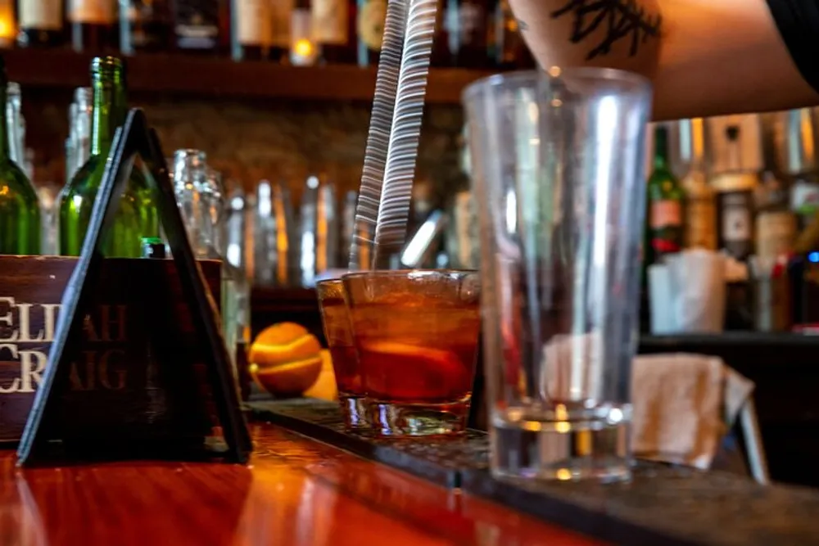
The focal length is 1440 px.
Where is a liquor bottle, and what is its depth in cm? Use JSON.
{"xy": [93, 173], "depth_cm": 85.5}
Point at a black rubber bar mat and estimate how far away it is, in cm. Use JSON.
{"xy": [381, 450], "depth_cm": 65.8}
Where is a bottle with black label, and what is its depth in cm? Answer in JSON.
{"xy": [735, 200], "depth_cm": 230.8}
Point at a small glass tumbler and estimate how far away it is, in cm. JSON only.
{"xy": [558, 264], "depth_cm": 57.5}
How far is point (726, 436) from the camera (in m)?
1.650
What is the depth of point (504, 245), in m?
0.581
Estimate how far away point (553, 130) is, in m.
0.575
